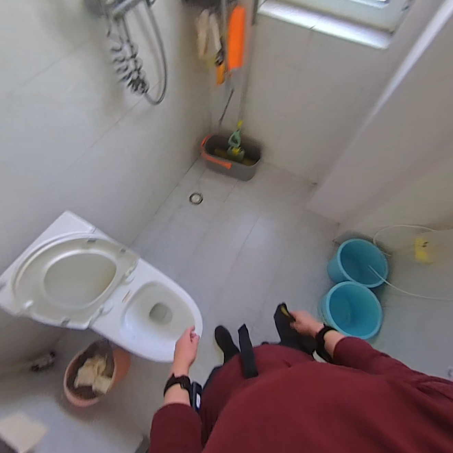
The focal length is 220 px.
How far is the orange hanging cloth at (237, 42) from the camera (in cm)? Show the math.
Endpoints: (237, 5), (235, 69)
Physical size ≈ 34.0 cm
Apparent size = √((237 − 235)² + (69 − 5)²) = 64 px
Distance = focal length × physical size ÷ apparent size = 220 × 34.0 ÷ 64 = 116.9 cm
